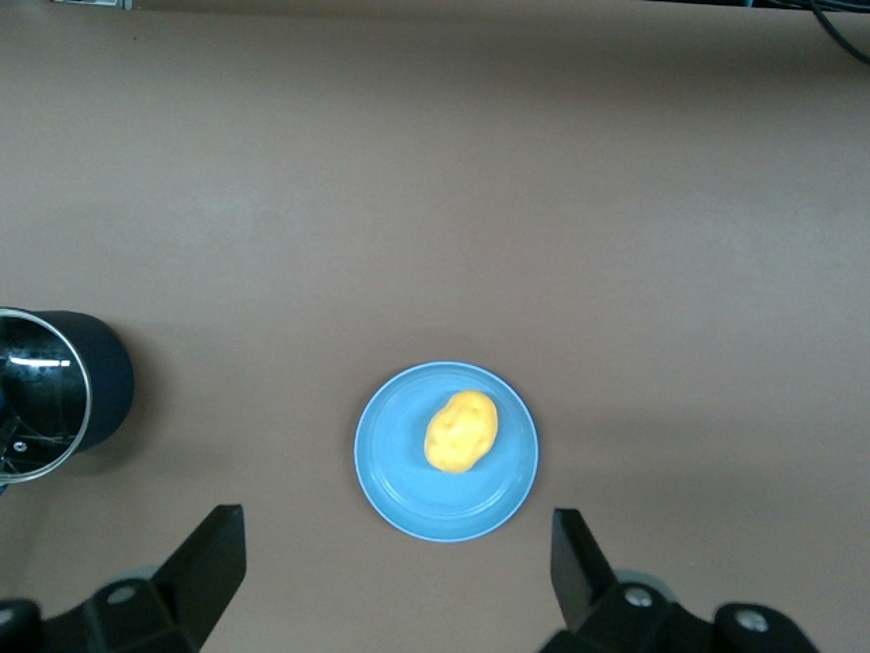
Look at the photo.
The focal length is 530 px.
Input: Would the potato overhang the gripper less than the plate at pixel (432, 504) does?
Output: yes
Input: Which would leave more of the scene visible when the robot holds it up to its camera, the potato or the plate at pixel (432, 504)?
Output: the potato
